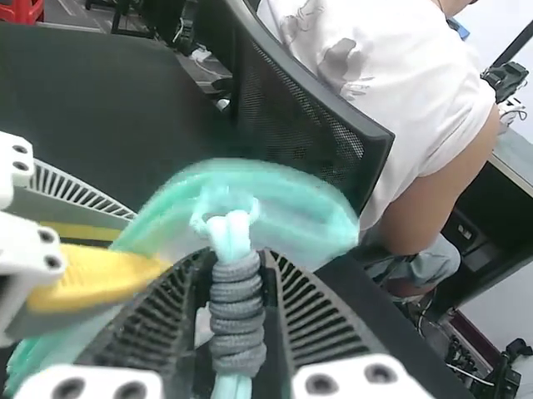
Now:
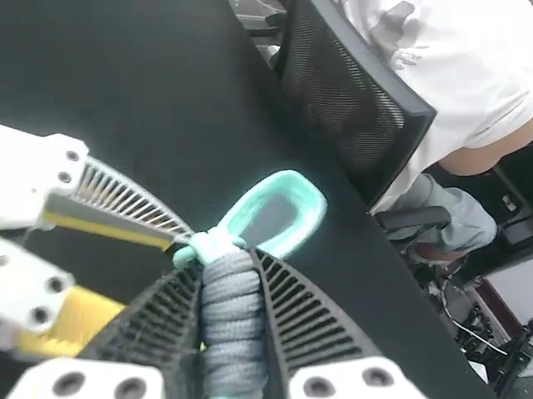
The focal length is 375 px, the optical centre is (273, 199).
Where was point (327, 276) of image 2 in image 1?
hidden
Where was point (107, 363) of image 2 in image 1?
on the gripper
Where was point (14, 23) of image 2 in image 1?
out of view
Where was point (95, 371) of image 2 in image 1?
on the gripper
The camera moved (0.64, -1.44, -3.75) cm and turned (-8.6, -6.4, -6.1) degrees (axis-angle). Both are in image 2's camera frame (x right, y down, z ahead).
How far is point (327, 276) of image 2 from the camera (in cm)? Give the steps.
Same point in image 1: hidden, so can't triangulate
Depth by eye ≈ 45.2 cm
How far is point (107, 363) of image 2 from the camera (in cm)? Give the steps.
Same point in image 1: it moves with the camera, so can't triangulate
Depth by eye ≈ 7.6 cm
